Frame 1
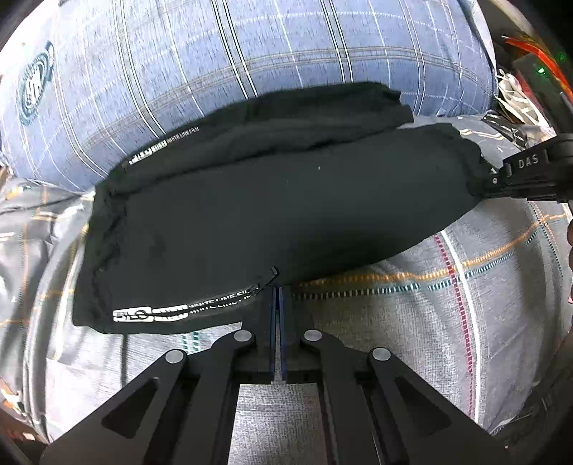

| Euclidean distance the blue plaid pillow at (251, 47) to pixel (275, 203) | 248 mm |
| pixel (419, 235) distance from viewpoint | 156 mm |
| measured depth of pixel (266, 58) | 242 mm |
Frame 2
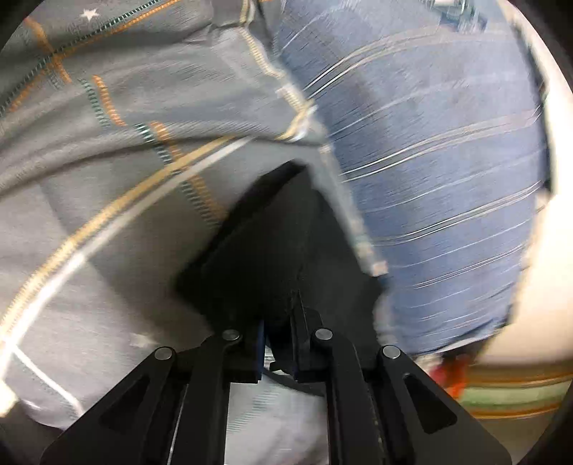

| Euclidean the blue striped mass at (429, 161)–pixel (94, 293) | 418 mm |
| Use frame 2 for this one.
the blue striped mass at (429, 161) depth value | 265 mm |
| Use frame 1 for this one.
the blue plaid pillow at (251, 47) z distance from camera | 228 mm |
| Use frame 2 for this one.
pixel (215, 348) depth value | 69 mm |
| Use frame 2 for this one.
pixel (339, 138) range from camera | 303 mm |
